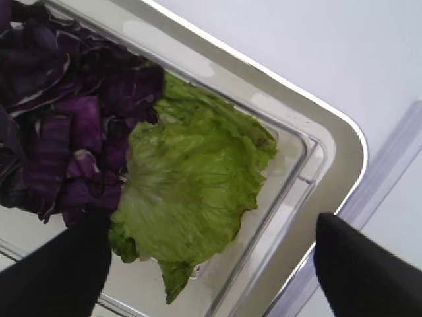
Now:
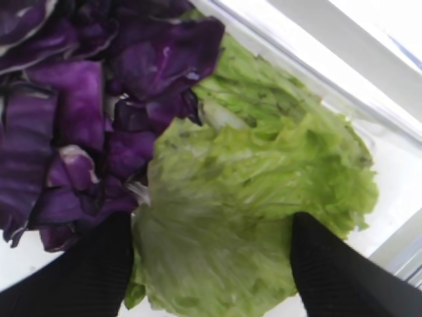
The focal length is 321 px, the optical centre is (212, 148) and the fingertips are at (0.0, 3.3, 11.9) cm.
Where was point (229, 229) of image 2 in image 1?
[180, 189]
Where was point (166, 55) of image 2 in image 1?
[134, 88]
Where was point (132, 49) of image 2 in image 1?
[113, 86]
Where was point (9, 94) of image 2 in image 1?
[44, 117]
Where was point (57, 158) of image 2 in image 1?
[72, 157]
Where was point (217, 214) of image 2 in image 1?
[170, 179]
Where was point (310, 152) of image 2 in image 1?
[221, 135]
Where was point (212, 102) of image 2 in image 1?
[164, 113]
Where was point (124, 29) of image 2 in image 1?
[108, 75]
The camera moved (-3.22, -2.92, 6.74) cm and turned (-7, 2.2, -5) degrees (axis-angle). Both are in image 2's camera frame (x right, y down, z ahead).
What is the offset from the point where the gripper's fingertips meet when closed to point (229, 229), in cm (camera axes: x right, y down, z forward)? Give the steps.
Same point in image 1: (180, 189)
Lens distortion: small
Without the rotation = (180, 189) rotated by (7, -2.2, 5) degrees = (166, 146)
Shift in y = 146 − 229 = -83 px
Pixels from centre = 146 − 148 = -2 px
Depth = (focal length × move down − pixels from centre × move ahead) ÷ shift = (321 × (-2.92) − (-2) × 6.74) ÷ (-83) = (-937.32 − (-13.48)) ÷ (-83) = -923.84 ÷ (-83) = 11.1 cm
Right of the camera = (x − centre x) × depth ÷ focal length = (229 − 212) × 11.1 ÷ 321 = 0.6 cm
Down from the camera = (y − centre y) × depth ÷ focal length = (229 − 148) × 11.1 ÷ 321 = 2.8 cm
From the fingertips = (right, down, depth) − fingertips = (0.6, 2.8, 11.1) − (0.0, 3.3, 11.9) = (0.6, -0.5, -0.8) cm
Between the fingers? yes
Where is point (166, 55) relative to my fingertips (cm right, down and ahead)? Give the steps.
Same point in image 1: (134, 88)
Lens distortion: small
Without the rotation = (134, 88) rotated by (7, -2.2, 5) degrees = (126, 38)
Shift in x = 126 − 166 = -40 px
Pixels from centre = 126 − 212 = -86 px
Depth = (focal length × move right − pixels from centre × move ahead) ÷ shift = (321 × (-3.22) − (-86) × 6.74) ÷ (-40) = (-1033.62 − (-579.64)) ÷ (-40) = -453.98 ÷ (-40) = 11.3 cm
Right of the camera = (x − centre x) × depth ÷ focal length = (166 − 212) × 11.3 ÷ 321 = -1.6 cm
Down from the camera = (y − centre y) × depth ÷ focal length = (55 − 148) × 11.3 ÷ 321 = -3.3 cm
From the fingertips = (right, down, depth) − fingertips = (-1.6, -3.3, 11.3) − (0.0, 3.3, 11.9) = (-1.6, -6.6, -0.6) cm
Between the fingers? no
